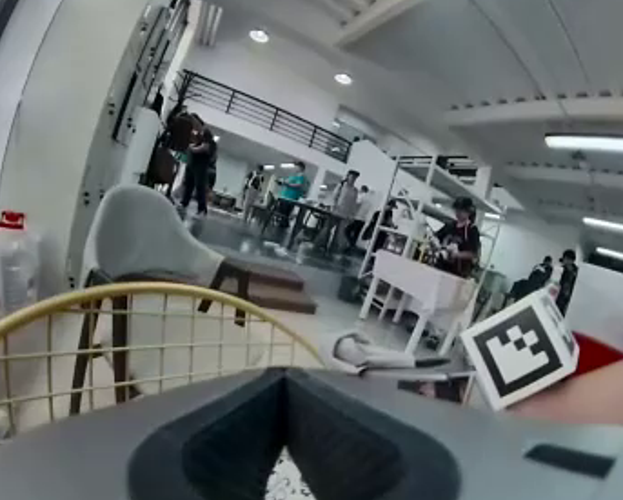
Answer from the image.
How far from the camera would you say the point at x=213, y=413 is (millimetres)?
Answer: 71 millimetres
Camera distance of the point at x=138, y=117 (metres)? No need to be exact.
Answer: 1.61 metres
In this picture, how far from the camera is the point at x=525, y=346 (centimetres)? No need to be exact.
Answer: 17 centimetres
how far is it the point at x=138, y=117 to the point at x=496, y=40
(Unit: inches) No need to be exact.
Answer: 123 inches
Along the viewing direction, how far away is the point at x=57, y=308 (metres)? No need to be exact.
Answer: 0.18 metres
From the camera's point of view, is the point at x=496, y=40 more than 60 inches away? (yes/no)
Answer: yes
